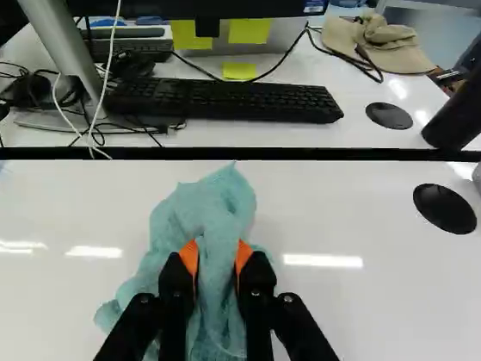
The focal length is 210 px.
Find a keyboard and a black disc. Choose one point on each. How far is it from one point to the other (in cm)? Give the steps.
Keyboard: at (201, 99), depth ≈ 38.0 cm
Black disc: at (389, 116), depth ≈ 39.9 cm
Difference across the image ≈ 37.0 cm
Depth difference = 39.9 − 38.0 = 1.9 cm
Distance = √(difference across the image² + depth difference²) = √(37.0² + 1.9²) = 37.0 cm
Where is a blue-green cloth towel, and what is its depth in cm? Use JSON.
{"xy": [211, 211], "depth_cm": 17.1}
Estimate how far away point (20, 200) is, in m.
0.297
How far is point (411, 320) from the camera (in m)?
0.214
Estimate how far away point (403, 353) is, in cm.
19.6
